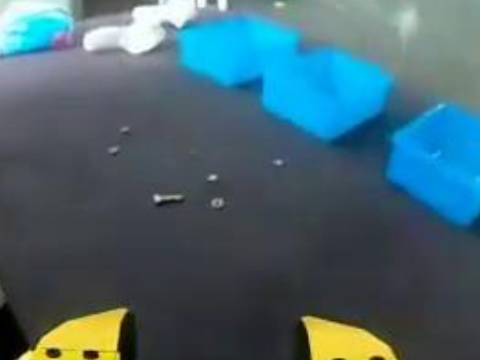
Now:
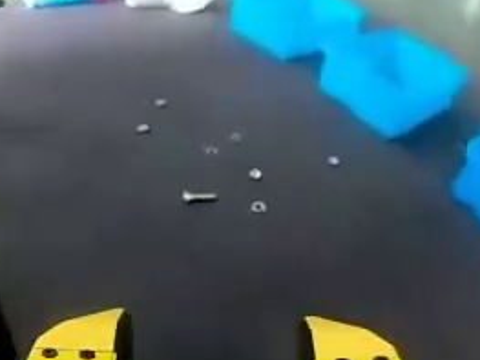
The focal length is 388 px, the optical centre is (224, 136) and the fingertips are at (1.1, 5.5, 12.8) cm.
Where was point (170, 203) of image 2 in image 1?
[143, 209]
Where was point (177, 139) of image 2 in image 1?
[143, 157]
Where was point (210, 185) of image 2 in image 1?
[175, 190]
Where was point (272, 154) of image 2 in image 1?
[226, 162]
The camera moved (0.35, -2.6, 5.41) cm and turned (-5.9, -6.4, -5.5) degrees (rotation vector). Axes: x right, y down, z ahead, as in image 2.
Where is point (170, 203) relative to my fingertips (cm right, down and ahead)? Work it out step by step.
Match in image 1: (143, 209)
Lens distortion: small
Corrected for the turn = (143, 209) rotated by (5.9, 6.4, 5.5) degrees = (184, 162)
Shift in y = 162 - 203 = -41 px
Pixels from centre = 162 - 136 = 26 px
Depth = (focal length * move down - pixels from centre * move ahead) / shift = (388 * (-2.6) - 26 * 5.41) / (-41) = (-1008.8 - 140.66) / (-41) = -1149.46 / (-41) = 28.0 cm
Right of the camera = (x - centre x) * depth / focal length = (170 - 224) * 28.0 / 388 = -3.9 cm
Down from the camera = (y - centre y) * depth / focal length = (203 - 136) * 28.0 / 388 = 4.8 cm
From the fingertips = (right, down, depth) - fingertips = (-3.9, 4.8, 28.0) - (1.1, 5.5, 12.8) = (-5.0, -0.7, 15.2) cm
Would the fingertips close on that exact spot? no
